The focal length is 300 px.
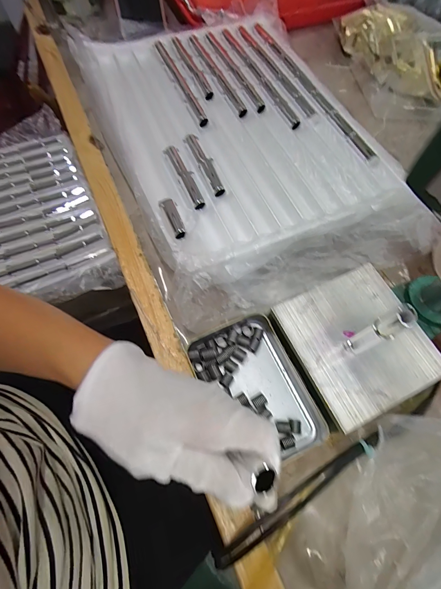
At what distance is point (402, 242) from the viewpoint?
1.115 feet

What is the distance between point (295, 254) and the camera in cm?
34.2

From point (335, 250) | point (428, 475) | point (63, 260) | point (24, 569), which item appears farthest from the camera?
point (63, 260)

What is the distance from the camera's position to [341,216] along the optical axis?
34.6 centimetres

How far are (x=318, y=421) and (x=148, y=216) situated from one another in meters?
0.282

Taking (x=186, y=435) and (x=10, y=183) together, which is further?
(x=10, y=183)

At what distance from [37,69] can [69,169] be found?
391mm

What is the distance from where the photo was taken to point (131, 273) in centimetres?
33.2

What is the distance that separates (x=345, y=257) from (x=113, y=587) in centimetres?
42.6

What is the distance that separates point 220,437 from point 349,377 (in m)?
0.147

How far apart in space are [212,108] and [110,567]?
0.568 metres

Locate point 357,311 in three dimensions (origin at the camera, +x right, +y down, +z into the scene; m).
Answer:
(0.134, 0.016, 0.292)

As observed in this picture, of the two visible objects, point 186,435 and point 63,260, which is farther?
point 63,260

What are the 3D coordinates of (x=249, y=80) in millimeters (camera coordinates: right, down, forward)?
(43, -321, 449)

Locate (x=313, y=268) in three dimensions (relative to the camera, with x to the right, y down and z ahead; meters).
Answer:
(0.109, -0.030, 0.348)

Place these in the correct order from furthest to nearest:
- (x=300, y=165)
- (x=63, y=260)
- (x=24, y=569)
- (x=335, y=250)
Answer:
(x=63, y=260) > (x=300, y=165) > (x=335, y=250) > (x=24, y=569)

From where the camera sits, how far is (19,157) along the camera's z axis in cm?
58.8

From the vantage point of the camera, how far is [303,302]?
0.949ft

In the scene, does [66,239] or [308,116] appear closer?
[308,116]

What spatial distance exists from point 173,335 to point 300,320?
0.124 meters

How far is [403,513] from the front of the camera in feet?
0.824

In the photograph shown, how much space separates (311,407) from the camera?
0.293 metres

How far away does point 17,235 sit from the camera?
51.2 cm
